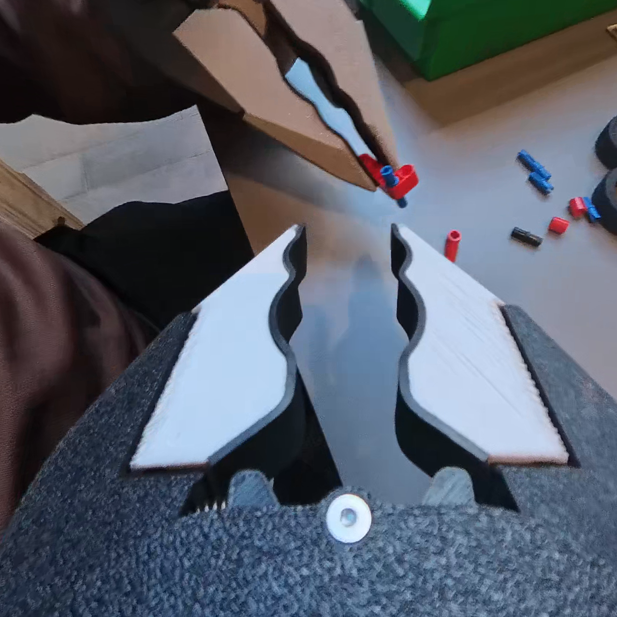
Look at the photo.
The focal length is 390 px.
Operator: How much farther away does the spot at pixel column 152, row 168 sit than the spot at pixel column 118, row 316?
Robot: About 86.9 cm.
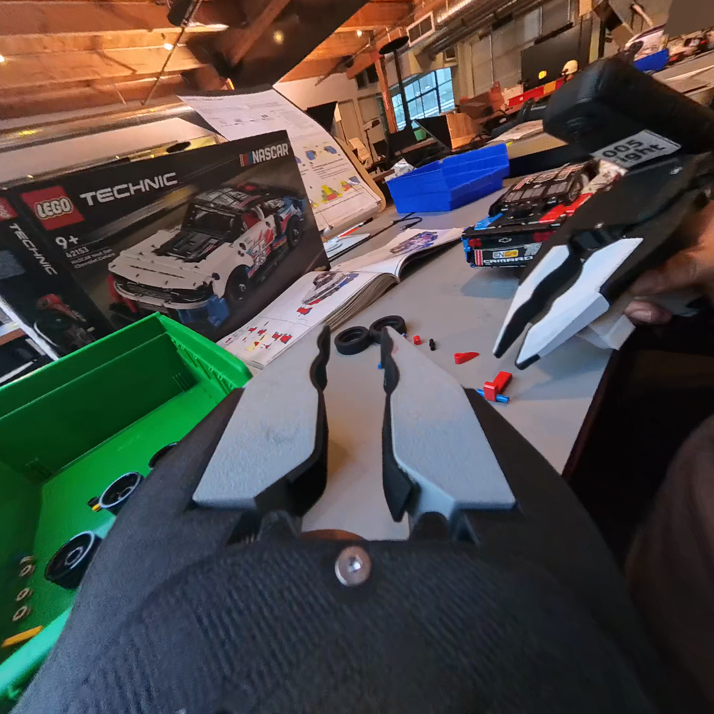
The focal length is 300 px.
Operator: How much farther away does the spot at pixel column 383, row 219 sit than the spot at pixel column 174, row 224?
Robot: About 55.6 cm.
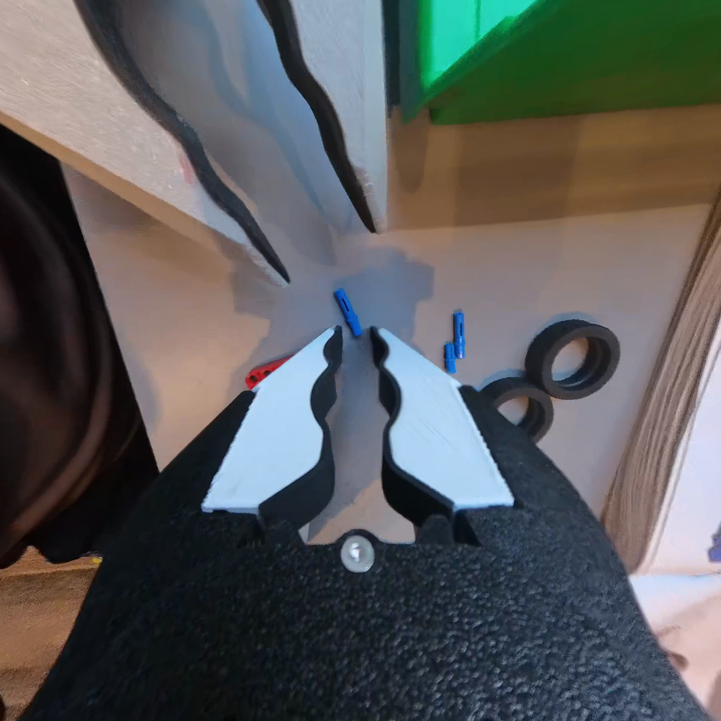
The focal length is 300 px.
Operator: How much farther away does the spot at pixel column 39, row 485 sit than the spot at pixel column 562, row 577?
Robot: About 14.7 cm.
